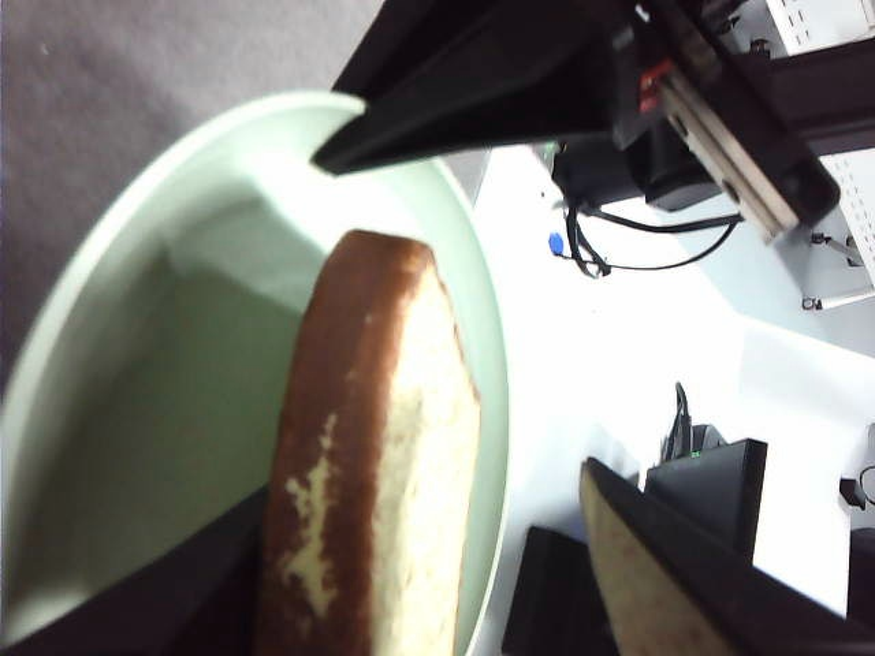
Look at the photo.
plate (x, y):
x=166, y=397
